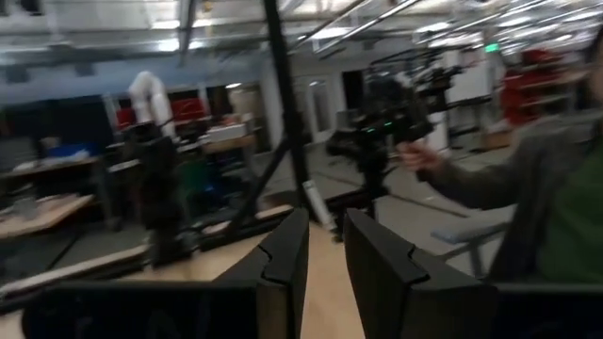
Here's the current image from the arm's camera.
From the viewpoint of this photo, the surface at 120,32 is 4604 mm away.
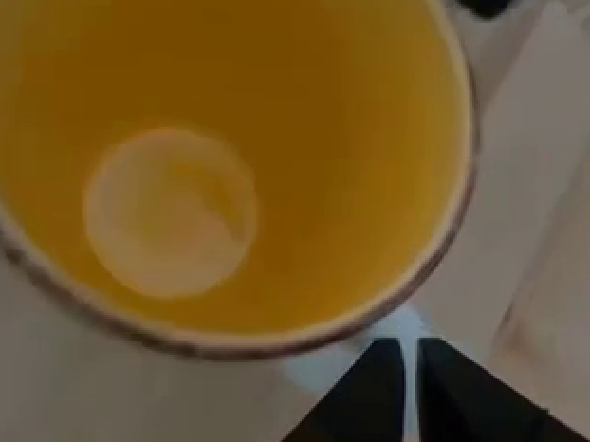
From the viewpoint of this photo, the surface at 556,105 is 255 mm away.
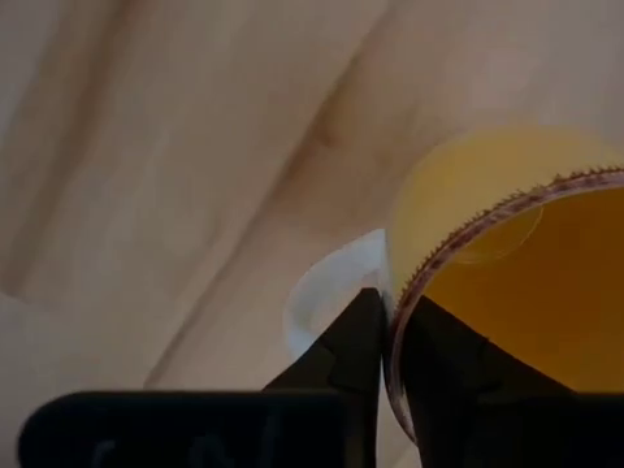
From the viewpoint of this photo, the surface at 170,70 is 156 mm away.
